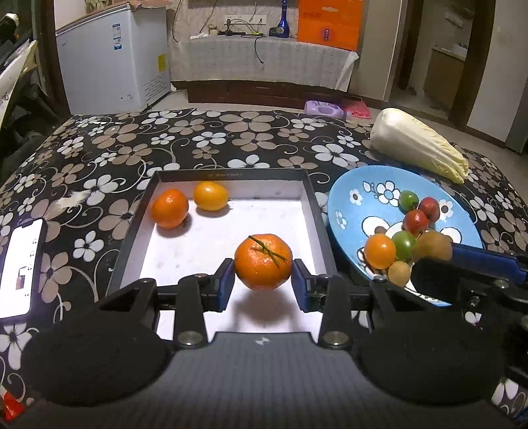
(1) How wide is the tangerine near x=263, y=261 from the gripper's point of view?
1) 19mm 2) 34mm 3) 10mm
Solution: 2
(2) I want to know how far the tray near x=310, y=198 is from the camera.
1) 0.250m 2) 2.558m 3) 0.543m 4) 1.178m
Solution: 1
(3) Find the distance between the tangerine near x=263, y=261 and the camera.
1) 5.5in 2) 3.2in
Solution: 1
